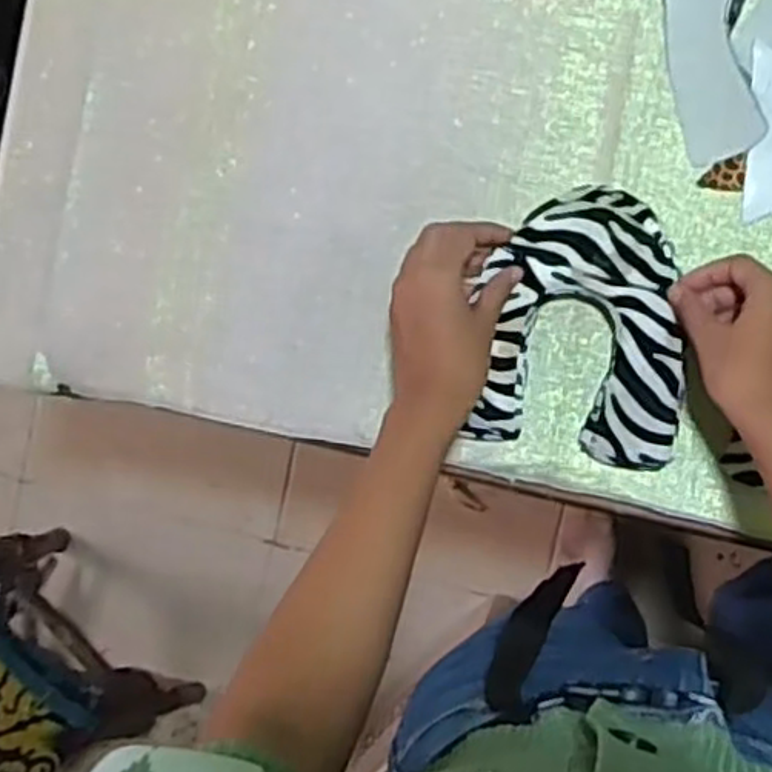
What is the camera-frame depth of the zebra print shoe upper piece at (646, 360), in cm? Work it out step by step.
Edge pixels: (603, 185), (605, 466)
Physical size across the view ≈ 18.1 cm
Apparent size = √((605 - 603)² + (466 - 185)²) = 281 px
Focal length ≈ 990 px
Distance from the camera = focal length · physical size / apparent size = 990 · 18.1 / 281 = 63.8 cm
